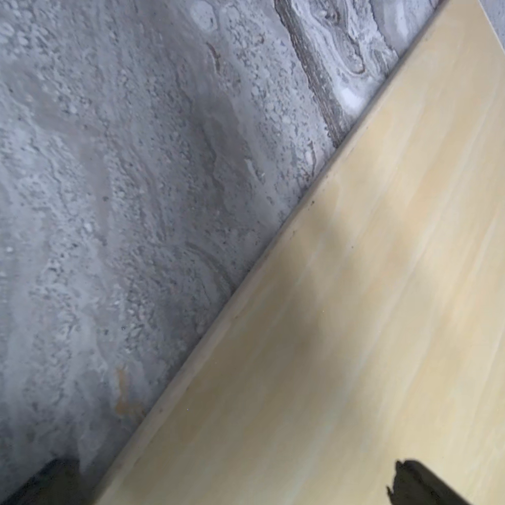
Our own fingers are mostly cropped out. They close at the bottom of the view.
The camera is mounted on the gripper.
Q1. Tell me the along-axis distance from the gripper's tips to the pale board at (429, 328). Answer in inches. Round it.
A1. Around 3 inches to go.

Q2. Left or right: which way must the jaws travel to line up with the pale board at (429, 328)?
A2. Right, as far as I can tell.

